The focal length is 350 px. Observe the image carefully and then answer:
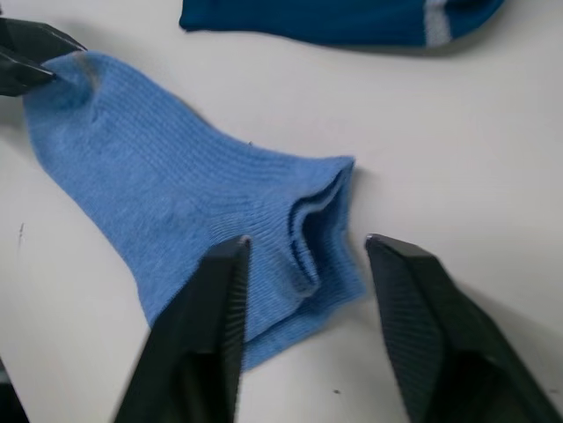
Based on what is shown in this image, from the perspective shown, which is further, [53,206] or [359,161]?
[53,206]

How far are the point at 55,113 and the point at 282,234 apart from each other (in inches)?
7.37

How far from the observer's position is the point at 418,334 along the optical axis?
0.066 m

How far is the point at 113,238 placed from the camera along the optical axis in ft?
0.571

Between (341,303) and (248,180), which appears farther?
(248,180)

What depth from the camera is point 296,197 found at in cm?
11.9

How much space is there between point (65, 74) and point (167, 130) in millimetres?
87

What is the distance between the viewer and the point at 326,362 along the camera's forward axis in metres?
0.119

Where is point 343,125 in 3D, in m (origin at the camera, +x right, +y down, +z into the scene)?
(0.029, -0.038, 0.155)

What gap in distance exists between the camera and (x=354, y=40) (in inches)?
6.53

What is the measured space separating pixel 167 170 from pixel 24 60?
11.8cm

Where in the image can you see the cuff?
(308,220)

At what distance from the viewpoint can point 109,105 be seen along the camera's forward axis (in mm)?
202

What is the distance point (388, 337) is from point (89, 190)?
0.176 metres

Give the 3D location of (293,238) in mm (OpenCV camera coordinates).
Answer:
(4, 9, 115)

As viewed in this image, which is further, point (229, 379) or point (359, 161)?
point (359, 161)

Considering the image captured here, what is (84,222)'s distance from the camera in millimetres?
192

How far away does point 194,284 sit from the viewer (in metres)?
0.070
